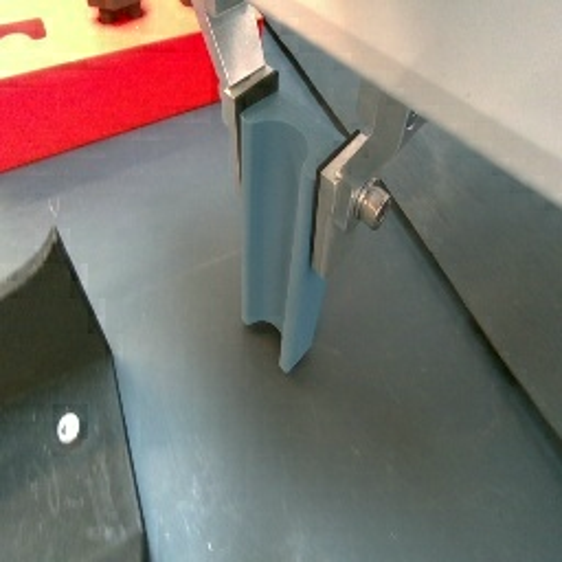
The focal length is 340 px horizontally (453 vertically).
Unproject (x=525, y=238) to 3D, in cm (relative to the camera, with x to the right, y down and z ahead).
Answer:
(14.8, -1.9, 20.0)

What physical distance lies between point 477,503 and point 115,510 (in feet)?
0.568

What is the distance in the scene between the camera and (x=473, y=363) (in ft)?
0.678

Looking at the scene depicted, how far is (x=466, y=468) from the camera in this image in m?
0.177

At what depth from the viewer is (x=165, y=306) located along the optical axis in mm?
207

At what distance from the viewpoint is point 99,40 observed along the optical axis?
0.245m

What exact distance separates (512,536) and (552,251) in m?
0.116

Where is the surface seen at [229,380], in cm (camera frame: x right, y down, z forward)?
(-2.5, 4.1, 18.9)

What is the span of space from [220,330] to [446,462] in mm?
134

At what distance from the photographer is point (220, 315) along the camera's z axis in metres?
0.208

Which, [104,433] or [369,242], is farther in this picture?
[369,242]

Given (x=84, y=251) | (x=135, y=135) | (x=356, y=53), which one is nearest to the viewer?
(x=356, y=53)

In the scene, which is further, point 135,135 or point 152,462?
point 135,135

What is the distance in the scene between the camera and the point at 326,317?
21.3 cm

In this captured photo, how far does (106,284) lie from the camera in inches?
8.30

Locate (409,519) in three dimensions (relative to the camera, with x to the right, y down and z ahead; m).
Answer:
(0.065, 0.086, 0.164)

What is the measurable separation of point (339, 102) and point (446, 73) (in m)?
0.257

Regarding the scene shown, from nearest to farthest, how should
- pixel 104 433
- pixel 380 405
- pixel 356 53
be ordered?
pixel 356 53 → pixel 104 433 → pixel 380 405

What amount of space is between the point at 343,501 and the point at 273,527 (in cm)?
3.5

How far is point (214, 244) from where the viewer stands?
23.2cm

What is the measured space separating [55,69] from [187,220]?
11.5 cm

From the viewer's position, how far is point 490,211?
21.4 cm

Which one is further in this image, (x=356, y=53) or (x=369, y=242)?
(x=369, y=242)
